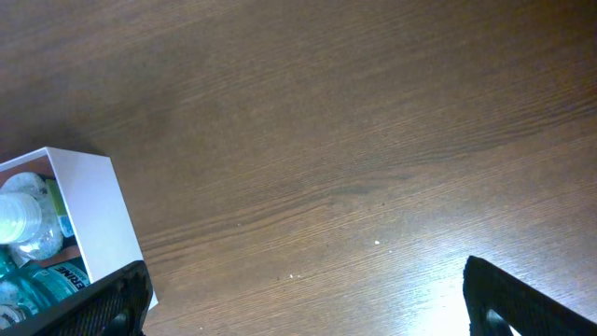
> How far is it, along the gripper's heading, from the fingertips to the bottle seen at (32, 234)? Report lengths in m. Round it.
0.14 m
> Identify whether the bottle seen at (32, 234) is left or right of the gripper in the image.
left
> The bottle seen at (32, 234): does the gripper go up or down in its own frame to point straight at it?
down
